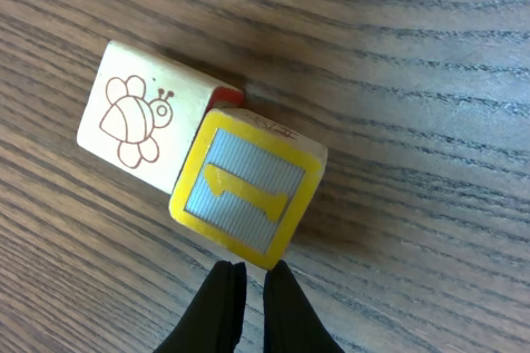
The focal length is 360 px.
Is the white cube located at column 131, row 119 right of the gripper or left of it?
left
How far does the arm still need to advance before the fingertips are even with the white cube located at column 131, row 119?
about 1.3 centimetres
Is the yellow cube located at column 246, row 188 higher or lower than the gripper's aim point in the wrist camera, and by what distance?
2.9 centimetres up
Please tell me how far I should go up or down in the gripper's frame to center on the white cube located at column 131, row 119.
4.0 centimetres up
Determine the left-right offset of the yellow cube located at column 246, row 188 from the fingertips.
0.2 centimetres to the right
